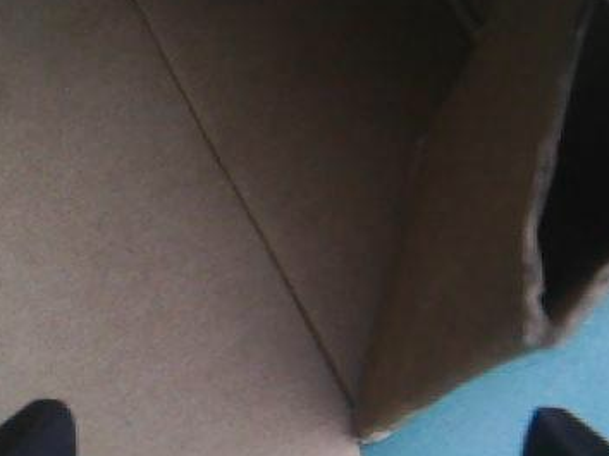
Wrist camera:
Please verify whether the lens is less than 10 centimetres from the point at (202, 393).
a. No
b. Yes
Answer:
a
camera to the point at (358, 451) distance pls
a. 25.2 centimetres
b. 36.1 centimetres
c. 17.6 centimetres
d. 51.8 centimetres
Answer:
a
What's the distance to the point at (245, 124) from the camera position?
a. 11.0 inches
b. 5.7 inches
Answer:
a
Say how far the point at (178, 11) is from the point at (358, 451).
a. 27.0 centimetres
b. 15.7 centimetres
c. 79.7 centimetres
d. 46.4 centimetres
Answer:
b
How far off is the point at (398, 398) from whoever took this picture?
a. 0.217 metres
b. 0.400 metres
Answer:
a
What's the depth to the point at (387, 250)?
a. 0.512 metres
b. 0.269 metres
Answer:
b
